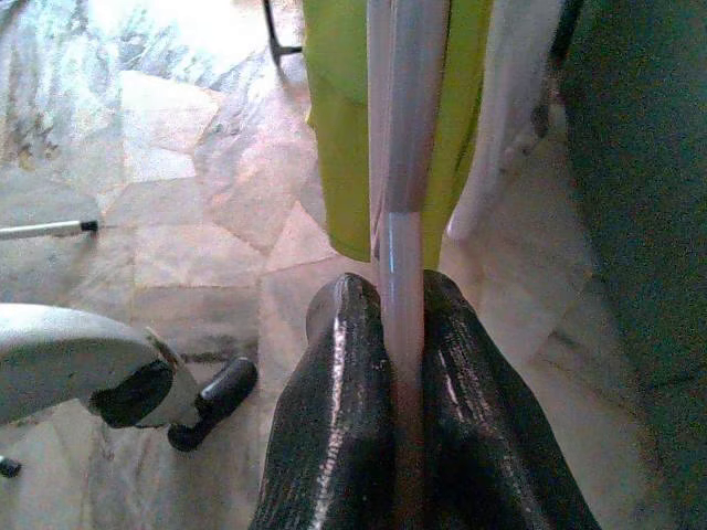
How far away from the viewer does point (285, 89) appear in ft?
3.584

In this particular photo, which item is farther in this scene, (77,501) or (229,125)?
(229,125)

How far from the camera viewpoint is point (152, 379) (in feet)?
1.550

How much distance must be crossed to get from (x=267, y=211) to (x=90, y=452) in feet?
1.806

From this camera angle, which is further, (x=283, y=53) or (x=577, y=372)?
(x=283, y=53)

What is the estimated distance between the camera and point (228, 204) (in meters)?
0.967

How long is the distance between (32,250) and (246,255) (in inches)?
19.05

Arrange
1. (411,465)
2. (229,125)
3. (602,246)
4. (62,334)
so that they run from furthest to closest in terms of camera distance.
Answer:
(229,125)
(602,246)
(62,334)
(411,465)

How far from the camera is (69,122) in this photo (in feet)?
3.638

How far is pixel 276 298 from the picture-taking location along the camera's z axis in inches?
34.15

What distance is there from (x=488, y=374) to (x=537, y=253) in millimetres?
882

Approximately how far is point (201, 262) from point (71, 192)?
0.388 metres

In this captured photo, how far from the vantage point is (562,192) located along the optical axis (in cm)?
91.8

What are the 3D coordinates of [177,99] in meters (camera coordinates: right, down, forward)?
(-0.440, -0.408, 1.112)

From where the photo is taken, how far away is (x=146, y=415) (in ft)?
1.574

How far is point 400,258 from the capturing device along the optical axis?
0.235 ft

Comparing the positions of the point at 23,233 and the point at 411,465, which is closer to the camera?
the point at 411,465

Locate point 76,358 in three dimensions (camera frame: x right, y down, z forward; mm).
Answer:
(-233, 81, 374)

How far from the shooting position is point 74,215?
993 millimetres

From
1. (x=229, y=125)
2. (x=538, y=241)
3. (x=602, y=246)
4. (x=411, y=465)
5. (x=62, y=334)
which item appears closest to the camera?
(x=411, y=465)

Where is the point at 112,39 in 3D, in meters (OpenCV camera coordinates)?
(-0.666, -0.619, 1.225)

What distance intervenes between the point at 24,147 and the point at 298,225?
738mm

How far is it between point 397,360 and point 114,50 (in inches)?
56.73
